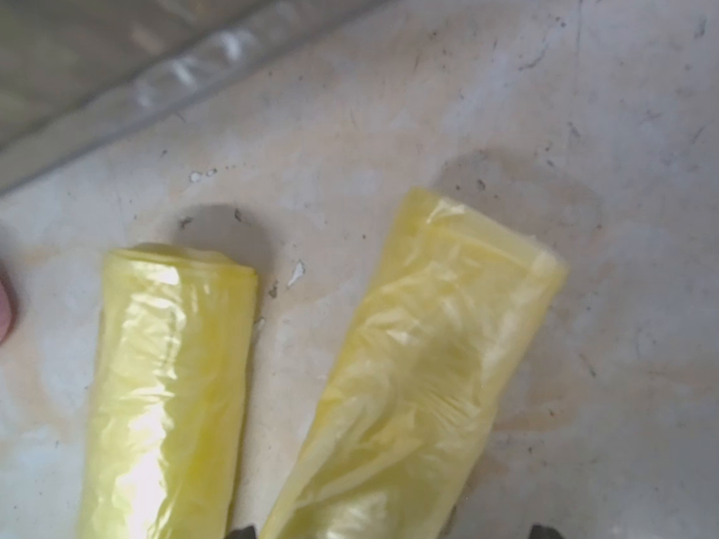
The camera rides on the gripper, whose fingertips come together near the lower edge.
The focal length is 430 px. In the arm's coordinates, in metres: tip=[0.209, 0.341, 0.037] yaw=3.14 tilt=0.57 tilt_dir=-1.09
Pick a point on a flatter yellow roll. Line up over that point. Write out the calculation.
Flatter yellow roll: pixel (414, 411)
Where the gripper would land: (398, 538)
Gap right in the picture ≈ 0.004 m
Gap up in the picture ≈ 0.027 m
Picture right, in the arm's axes = (cos(yaw), sin(yaw)) = (cos(3.14), sin(3.14)) = (-1.000, 0.002)
Picture up, in the arm's axes = (-sin(yaw), cos(yaw)) = (-0.002, -1.000)
Move = gap right × picture right + gap up × picture up = 0.004 × (-1.000, 0.002) + 0.027 × (-0.002, -1.000) = (-0.004, -0.027) m
Target = tip + move = (0.209, 0.341) + (-0.004, -0.027) = (0.205, 0.314) m
Distance to move = √((-0.004)² + (-0.027)²) = 0.027 m
Already lined up (within 0.02 m)? 0.027 ≥ 0.02, so no
